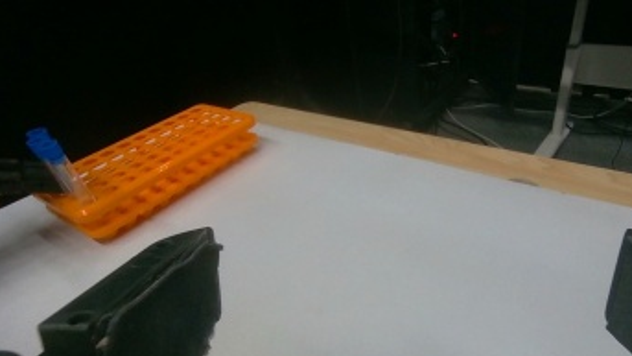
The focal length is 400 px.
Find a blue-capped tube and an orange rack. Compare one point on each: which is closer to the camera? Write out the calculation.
Blue-capped tube: pixel (45, 146), depth ≈ 35.8 cm
Orange rack: pixel (146, 170), depth ≈ 45.2 cm
Compare the depths: 35.8 < 45.2
Closer to the camera: blue-capped tube
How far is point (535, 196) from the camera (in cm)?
41.0
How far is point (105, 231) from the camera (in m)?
0.413
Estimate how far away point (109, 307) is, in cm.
6.1
